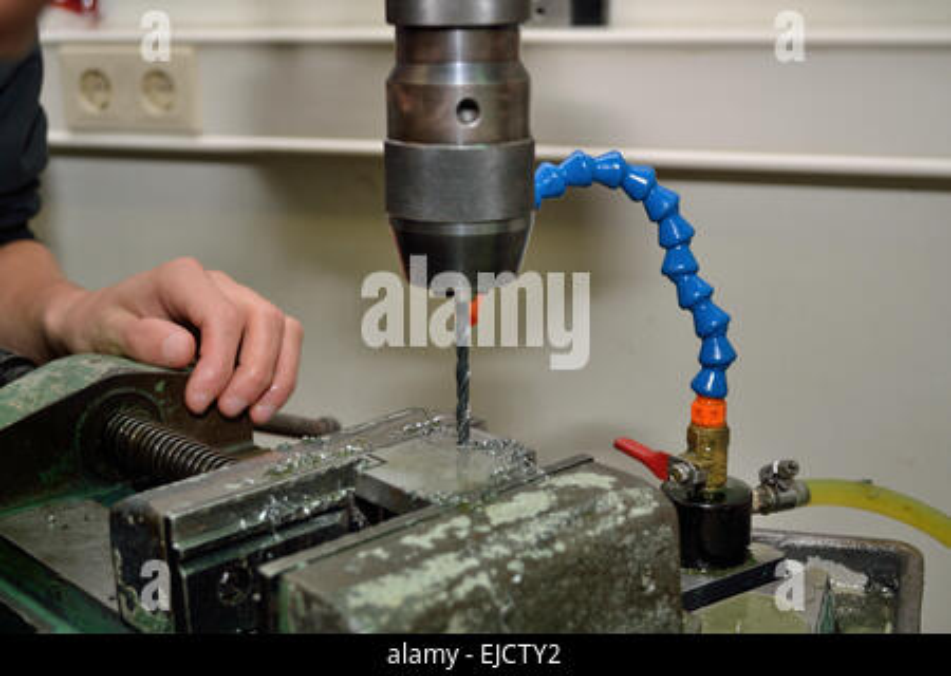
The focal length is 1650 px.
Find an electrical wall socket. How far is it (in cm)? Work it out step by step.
Position in the image: (129, 89)
Opposite edges: (62, 81), (197, 98)
Span in the image = sqrt((197 - 62)**2 + (98 - 81)**2) = 136 px
True span ~ 14.8 cm
Distance from the camera = focal length * true span / span in the image = 1650 * 14.8 / 136 = 179.6 cm
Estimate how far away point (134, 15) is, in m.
1.809
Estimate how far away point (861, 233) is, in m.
1.549
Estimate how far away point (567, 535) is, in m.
0.952
